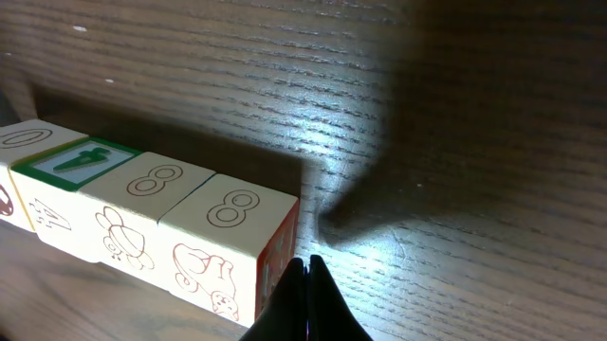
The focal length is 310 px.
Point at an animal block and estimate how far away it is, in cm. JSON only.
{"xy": [224, 247], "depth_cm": 7.8}
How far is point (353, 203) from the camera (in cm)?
9.1
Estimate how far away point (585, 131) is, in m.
0.064
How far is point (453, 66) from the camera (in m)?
0.067
